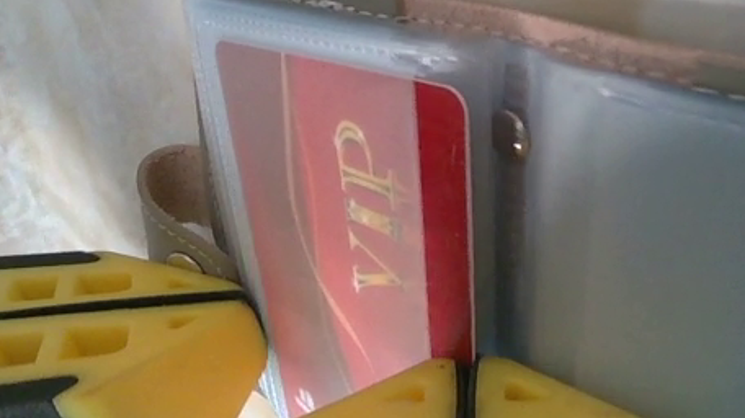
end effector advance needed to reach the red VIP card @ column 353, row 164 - 0.015 meters
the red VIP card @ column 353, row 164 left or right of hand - left
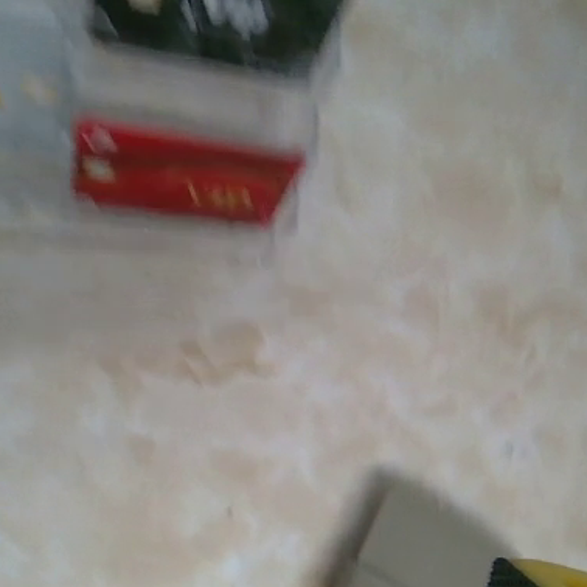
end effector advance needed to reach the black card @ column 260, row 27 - 0.195 meters
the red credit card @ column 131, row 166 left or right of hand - left
